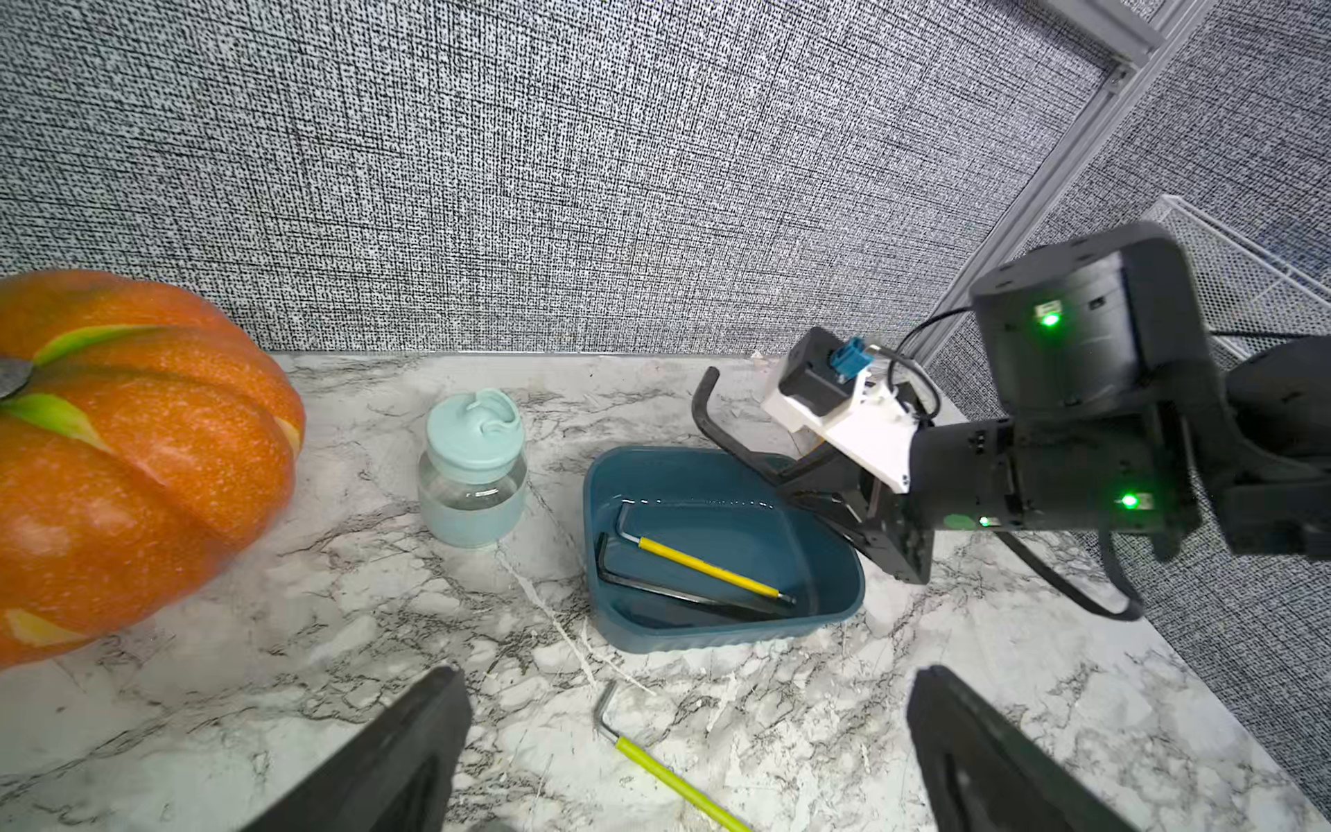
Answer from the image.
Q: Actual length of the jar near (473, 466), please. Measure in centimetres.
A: approximately 11.5 cm
